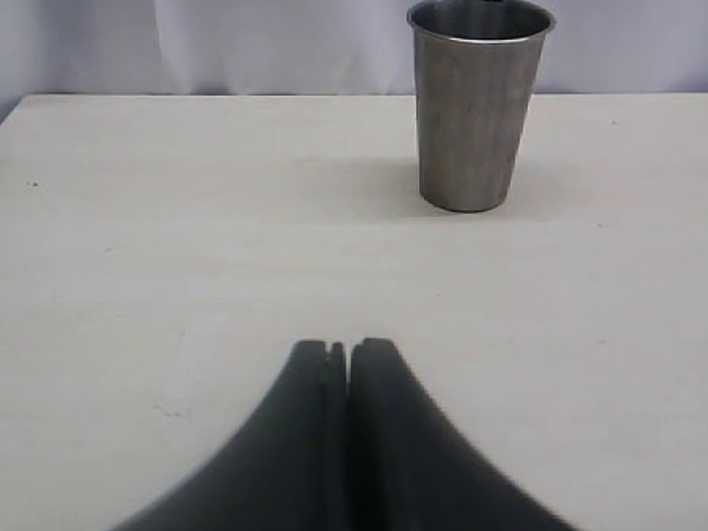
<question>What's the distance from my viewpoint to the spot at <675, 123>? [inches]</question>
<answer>Maybe 24.9 inches.</answer>
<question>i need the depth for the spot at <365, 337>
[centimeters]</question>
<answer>About 41.0 centimeters from the camera.</answer>
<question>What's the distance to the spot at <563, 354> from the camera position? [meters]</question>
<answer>The camera is 0.402 meters from the spot at <563, 354>.</answer>
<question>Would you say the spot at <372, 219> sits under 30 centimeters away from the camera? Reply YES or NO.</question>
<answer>NO</answer>
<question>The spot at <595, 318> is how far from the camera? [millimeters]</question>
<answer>Looks like 426 millimeters.</answer>
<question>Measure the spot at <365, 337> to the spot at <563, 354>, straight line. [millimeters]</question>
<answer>~101 millimeters</answer>
